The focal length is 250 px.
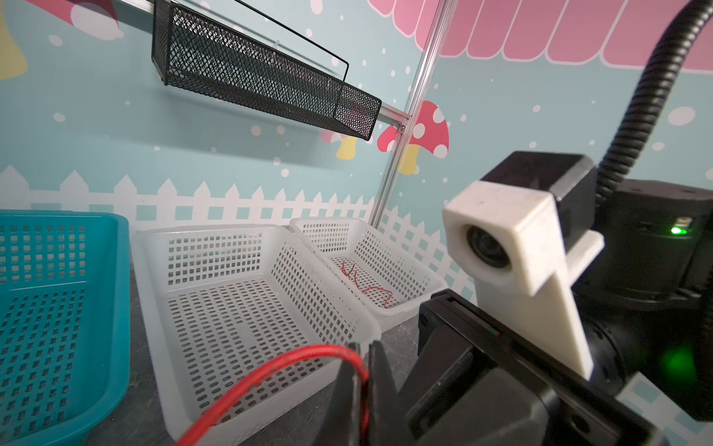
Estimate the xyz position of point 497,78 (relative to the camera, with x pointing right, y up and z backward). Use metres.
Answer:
(0.368, 0.345, -0.679)

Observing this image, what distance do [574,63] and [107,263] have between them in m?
0.970

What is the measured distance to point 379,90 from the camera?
2.424 feet

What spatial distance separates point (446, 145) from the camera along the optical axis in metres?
0.778

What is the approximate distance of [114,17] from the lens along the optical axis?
0.366 metres

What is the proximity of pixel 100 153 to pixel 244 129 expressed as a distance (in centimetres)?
23.4

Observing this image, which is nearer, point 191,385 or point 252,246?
point 191,385

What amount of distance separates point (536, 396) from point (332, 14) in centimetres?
69.3

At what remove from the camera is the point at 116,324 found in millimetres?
251

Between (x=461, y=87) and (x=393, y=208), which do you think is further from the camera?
(x=393, y=208)

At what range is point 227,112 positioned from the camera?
0.509m

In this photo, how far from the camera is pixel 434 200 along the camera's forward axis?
2.632 ft

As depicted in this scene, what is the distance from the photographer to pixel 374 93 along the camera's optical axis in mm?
731

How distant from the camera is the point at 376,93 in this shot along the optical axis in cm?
73.6

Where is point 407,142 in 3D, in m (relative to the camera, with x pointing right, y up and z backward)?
(0.158, 0.234, -0.865)

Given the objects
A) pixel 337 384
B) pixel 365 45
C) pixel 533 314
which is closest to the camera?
pixel 337 384

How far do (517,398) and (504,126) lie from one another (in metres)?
0.716
